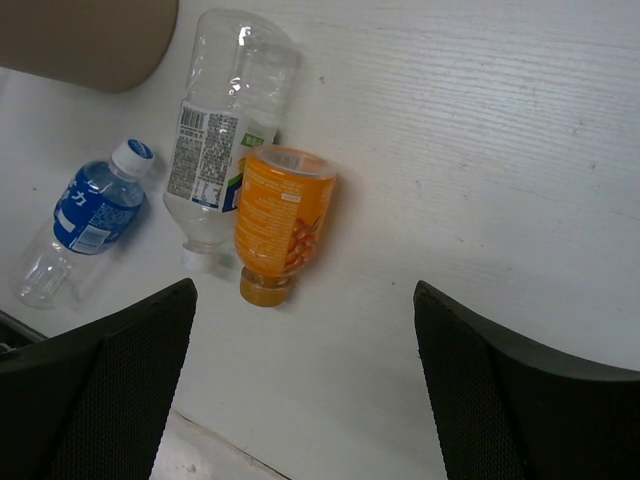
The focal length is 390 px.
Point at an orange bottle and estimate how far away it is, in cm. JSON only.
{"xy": [280, 216], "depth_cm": 25.7}
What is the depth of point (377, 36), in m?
0.29
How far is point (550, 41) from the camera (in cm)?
24.5
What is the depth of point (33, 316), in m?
0.49
